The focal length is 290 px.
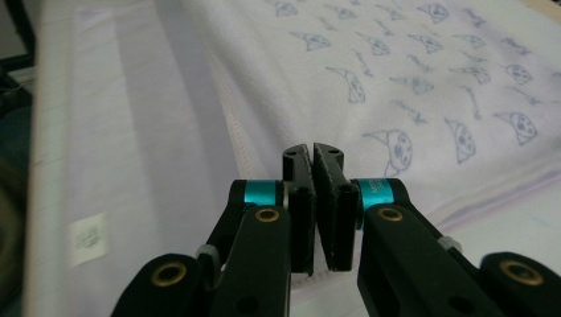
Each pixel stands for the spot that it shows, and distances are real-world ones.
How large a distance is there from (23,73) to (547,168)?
1.560 metres

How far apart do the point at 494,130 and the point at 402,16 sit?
0.528ft

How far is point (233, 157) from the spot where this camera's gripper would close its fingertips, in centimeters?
10.8

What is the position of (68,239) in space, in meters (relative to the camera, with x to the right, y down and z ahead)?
(-0.134, 0.052, 0.181)

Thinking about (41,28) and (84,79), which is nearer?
(84,79)

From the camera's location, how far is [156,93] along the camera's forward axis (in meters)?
0.250

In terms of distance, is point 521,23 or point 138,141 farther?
point 521,23

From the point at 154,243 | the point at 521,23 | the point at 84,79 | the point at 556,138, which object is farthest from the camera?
the point at 521,23

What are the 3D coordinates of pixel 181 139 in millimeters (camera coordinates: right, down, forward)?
(-76, -15, 222)

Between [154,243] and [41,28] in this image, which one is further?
[41,28]

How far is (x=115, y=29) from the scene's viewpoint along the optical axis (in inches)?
11.96

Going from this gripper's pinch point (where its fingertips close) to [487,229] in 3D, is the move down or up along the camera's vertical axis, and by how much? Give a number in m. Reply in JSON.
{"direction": "down", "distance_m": 0.039}

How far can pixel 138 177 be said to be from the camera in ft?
0.670

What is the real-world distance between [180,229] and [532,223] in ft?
0.742

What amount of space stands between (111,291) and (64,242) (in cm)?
4.9

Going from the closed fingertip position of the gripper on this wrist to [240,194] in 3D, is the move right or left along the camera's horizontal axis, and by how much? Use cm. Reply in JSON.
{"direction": "left", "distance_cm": 2.1}

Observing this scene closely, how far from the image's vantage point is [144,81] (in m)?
0.259

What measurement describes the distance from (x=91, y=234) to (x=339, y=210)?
0.571 feet

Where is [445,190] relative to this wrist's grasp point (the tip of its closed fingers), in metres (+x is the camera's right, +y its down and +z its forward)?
(0.101, 0.015, 0.079)

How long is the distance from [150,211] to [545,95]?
0.323m

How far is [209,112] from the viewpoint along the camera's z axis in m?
0.236

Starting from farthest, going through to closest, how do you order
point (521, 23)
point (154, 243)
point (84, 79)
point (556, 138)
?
point (521, 23)
point (84, 79)
point (556, 138)
point (154, 243)

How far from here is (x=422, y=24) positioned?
29.7 cm

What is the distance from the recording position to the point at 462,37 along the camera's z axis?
0.284 meters

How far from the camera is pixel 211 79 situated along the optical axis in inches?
10.13

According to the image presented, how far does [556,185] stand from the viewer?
19.8cm

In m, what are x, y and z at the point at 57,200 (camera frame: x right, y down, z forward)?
(-0.153, 0.029, 0.196)
